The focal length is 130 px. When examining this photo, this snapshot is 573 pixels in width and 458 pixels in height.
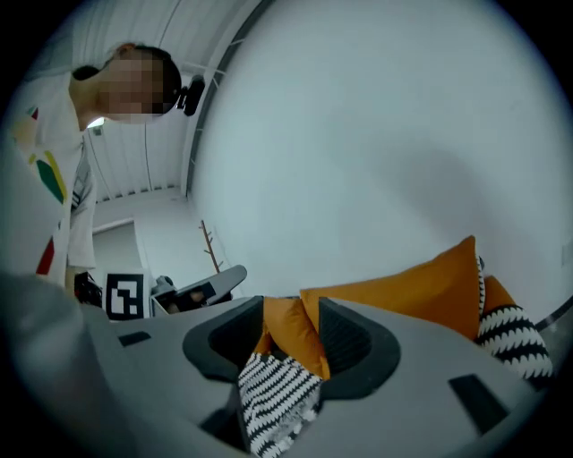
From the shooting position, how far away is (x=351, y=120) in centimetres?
37.3

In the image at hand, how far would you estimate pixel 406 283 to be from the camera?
0.878 ft

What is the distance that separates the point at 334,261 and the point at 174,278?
7.210 ft

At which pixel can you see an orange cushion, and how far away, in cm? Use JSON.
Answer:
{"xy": [291, 335], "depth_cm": 42.4}

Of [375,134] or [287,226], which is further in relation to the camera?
[287,226]

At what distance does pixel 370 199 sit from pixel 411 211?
137 mm

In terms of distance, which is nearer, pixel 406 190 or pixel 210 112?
pixel 406 190

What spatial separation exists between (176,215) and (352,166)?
2.625m

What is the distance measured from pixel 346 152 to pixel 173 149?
7.369 feet

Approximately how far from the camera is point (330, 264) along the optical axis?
1.878 feet

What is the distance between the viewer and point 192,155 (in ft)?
5.376

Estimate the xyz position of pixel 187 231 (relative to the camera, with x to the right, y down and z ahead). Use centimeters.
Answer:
(-165.8, 5.2, 194.3)

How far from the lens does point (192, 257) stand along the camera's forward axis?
5.992 feet

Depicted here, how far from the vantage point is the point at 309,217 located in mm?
597

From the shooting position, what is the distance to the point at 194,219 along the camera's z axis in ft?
6.839

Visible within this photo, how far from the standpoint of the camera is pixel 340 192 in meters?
0.475

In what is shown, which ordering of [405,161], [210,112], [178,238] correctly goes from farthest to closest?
[178,238] → [210,112] → [405,161]

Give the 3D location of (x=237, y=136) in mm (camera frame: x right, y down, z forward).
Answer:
(-359, -659, 831)
